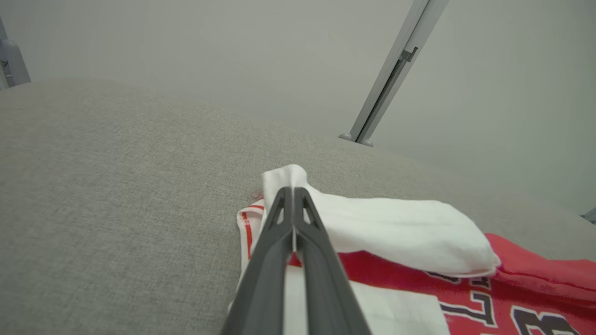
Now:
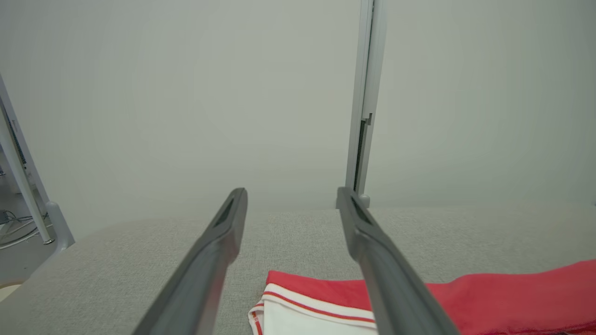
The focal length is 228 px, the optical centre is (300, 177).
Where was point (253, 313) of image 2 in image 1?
[243, 214]
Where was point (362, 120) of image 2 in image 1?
[404, 51]
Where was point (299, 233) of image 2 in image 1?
[307, 148]
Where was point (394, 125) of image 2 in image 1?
[433, 73]
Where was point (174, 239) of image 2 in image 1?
[152, 109]
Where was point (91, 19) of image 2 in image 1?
out of view
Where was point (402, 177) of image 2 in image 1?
[414, 134]
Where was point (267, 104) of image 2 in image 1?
out of view
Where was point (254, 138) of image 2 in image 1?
[272, 32]
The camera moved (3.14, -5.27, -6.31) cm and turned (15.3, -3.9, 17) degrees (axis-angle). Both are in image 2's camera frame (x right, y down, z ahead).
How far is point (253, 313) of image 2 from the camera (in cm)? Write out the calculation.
In image 1: (243, 214)
Lens distortion: small
Without the rotation = (243, 214) rotated by (-15.3, 3.9, -17) degrees = (278, 294)
Shift in x = 278 − 253 = 25 px
Pixels from centre = 278 − 300 = -22 px
Depth = (focal length × move right − pixels from centre × move ahead) / shift = (228 × 3.14 − (-22) × (-6.31)) / 25 = (715.92 − 138.82) / 25 = 577.1 / 25 = 23.1 cm
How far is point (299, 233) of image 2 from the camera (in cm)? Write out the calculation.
In image 1: (307, 148)
Lens distortion: small
Without the rotation = (307, 148) rotated by (-15.3, 3.9, -17) degrees = (323, 205)
Shift in y = 205 − 233 = -28 px
Pixels from centre = 205 − 177 = 28 px
Depth = (focal length × move down − pixels from centre × move ahead) / shift = (228 × (-5.27) − 28 × (-6.31)) / (-28) = (-1201.56 − (-176.68)) / (-28) = -1024.88 / (-28) = 36.6 cm
